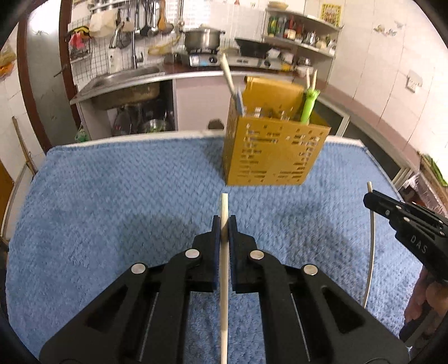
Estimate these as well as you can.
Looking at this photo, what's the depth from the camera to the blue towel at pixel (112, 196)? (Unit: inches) Its depth is about 9.9 inches.
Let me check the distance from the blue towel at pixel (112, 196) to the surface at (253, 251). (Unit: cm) About 27.0 centimeters.
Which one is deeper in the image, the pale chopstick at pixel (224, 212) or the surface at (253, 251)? The farther one is the pale chopstick at pixel (224, 212).
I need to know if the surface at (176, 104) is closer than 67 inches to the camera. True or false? true
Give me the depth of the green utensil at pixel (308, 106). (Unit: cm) The green utensil at pixel (308, 106) sits about 25.6 centimeters away.
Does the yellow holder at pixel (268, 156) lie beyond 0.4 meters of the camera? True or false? false
